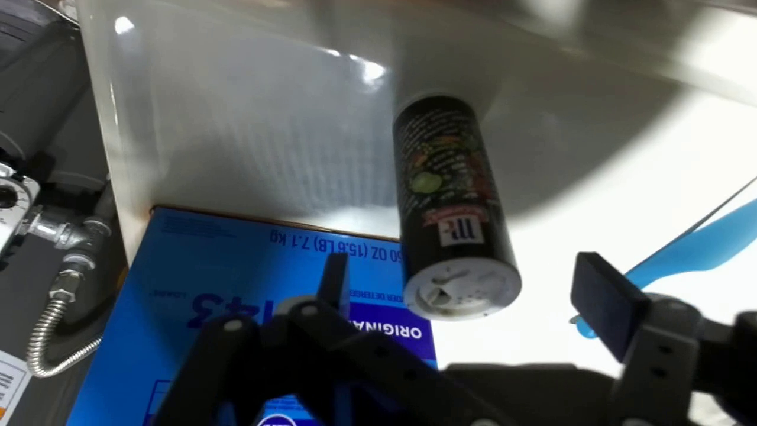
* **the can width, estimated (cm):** 4
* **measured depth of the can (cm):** 16
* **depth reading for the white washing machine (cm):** 21
